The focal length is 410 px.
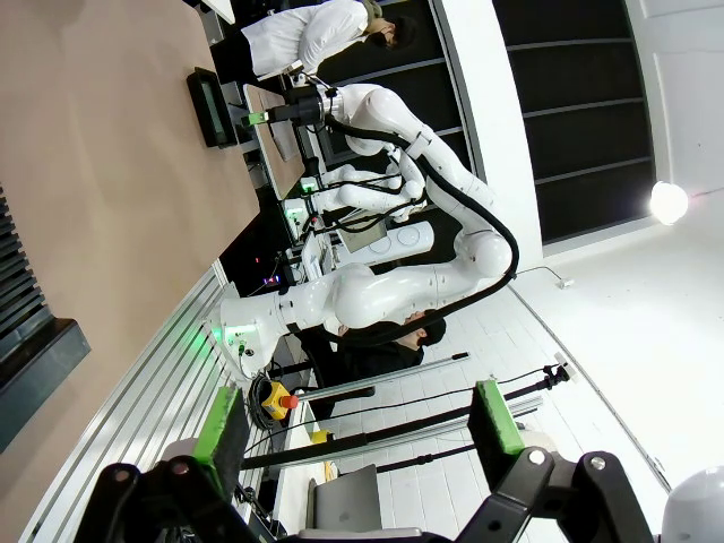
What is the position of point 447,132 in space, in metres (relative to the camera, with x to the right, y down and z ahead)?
(1.022, -1.721, 4.597)

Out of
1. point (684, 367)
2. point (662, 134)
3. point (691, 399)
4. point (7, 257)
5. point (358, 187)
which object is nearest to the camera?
point (7, 257)

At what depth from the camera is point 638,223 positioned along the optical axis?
493.3 centimetres

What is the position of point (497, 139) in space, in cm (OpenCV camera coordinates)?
(156.7, -159.4, 437.8)

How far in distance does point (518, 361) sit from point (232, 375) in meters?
3.15

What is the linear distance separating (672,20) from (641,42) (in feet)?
2.40

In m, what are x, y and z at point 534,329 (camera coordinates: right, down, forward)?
(1.733, 0.520, 3.837)

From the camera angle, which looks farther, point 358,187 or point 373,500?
point 358,187

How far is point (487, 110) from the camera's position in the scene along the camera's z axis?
4.23 m

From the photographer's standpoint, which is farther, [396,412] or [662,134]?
[662,134]

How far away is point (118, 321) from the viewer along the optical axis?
384 millimetres

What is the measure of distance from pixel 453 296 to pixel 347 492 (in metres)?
0.60

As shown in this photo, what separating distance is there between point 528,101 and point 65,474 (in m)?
5.27

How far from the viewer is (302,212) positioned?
2081mm

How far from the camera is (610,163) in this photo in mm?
4708

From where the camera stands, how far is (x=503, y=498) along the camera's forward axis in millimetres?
87

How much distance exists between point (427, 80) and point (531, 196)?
6.127 feet

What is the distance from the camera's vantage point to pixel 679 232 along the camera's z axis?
4.42 metres

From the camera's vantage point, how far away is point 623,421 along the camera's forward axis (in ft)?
7.90

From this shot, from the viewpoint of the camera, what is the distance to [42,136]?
301 millimetres

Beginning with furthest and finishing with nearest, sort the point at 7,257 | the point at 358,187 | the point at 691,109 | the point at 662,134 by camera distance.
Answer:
the point at 662,134, the point at 691,109, the point at 358,187, the point at 7,257

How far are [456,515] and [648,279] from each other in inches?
133.25

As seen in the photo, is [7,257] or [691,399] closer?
[7,257]
